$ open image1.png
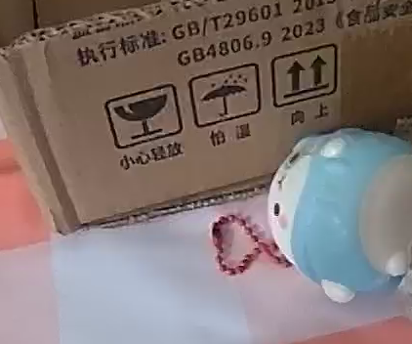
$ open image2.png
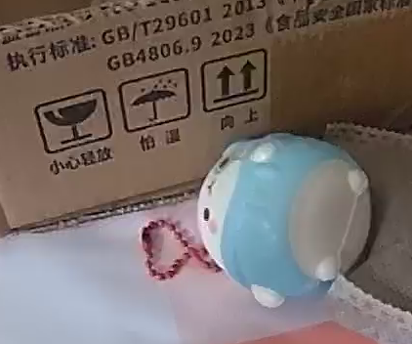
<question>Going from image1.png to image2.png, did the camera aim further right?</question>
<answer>yes</answer>
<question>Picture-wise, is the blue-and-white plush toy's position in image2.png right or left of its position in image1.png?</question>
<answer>left</answer>
